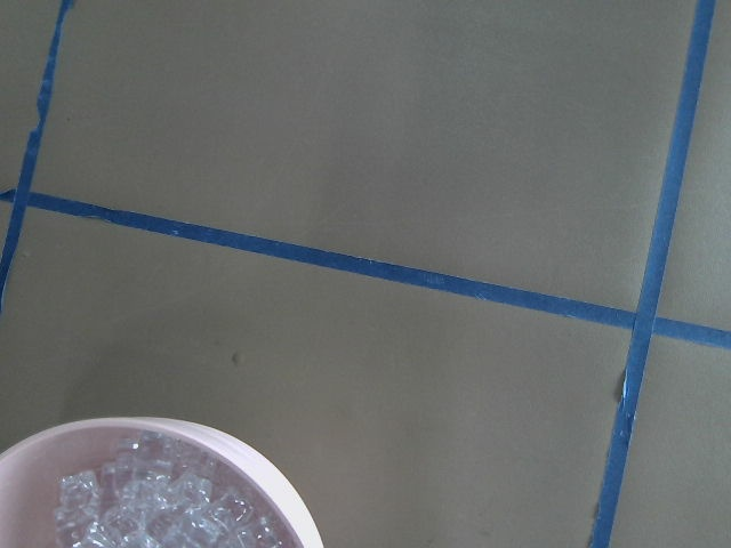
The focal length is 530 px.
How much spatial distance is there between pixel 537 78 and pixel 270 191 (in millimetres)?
178

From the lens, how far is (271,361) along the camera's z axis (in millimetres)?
330

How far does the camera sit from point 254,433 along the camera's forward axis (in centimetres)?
32.8

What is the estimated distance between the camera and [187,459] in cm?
28.8

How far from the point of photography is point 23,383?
34.9 centimetres

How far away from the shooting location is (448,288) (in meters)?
0.319

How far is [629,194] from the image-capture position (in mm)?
309

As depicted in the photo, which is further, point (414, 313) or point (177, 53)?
point (177, 53)

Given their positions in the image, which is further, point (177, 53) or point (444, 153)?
point (177, 53)

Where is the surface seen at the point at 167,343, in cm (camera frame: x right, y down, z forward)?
(-12.8, 4.5, 33.8)

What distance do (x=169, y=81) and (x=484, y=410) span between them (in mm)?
290

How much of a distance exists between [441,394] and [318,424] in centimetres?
7.8

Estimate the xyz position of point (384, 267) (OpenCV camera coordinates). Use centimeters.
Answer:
(1.1, -0.3, 32.4)

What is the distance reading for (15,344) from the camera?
0.351 m

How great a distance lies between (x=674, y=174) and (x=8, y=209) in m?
0.424

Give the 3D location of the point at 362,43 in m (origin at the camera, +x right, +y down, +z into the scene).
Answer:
(-0.003, -0.144, 0.332)

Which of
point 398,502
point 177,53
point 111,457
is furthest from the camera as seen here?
point 177,53

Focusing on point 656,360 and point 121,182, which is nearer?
point 656,360

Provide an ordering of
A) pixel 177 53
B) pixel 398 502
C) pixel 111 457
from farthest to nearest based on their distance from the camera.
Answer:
pixel 177 53, pixel 398 502, pixel 111 457

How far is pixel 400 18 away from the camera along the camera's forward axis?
33.0cm

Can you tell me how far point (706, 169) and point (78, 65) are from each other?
1.320 feet

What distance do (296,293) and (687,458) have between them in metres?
0.246

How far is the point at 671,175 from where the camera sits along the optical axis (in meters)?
0.306
